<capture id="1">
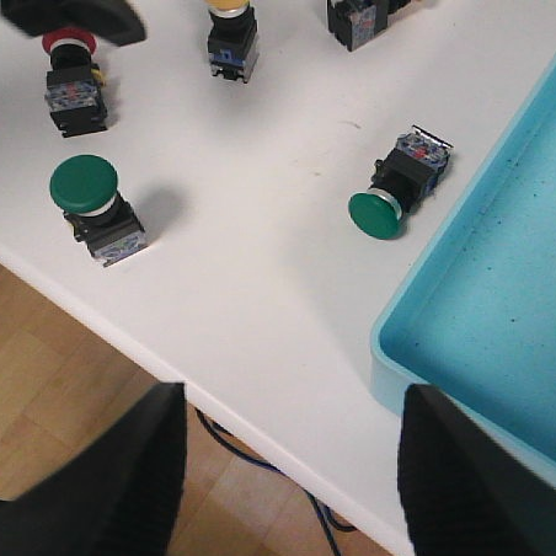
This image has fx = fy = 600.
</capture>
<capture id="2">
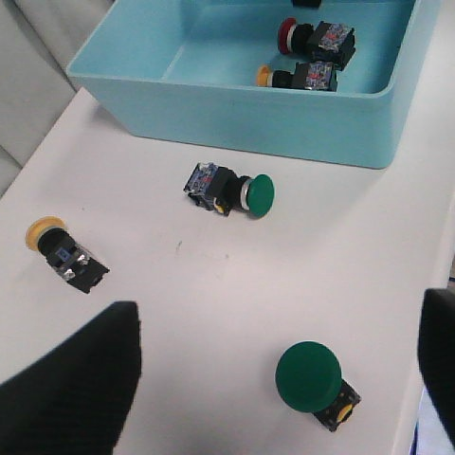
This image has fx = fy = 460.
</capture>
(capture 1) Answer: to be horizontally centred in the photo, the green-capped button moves right.
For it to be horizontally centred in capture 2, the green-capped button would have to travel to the left.
